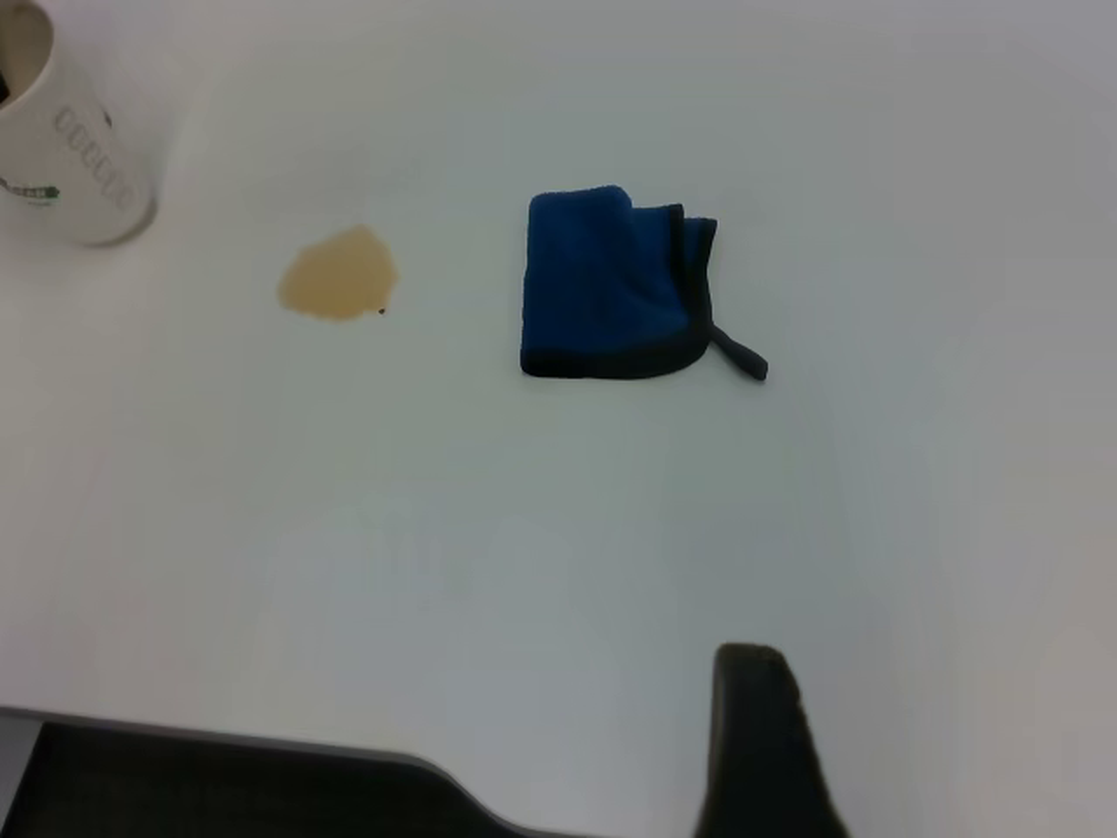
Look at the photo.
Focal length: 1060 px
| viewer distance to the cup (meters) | 0.575 |
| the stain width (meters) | 0.067 |
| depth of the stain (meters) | 0.615 |
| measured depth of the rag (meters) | 0.593 |
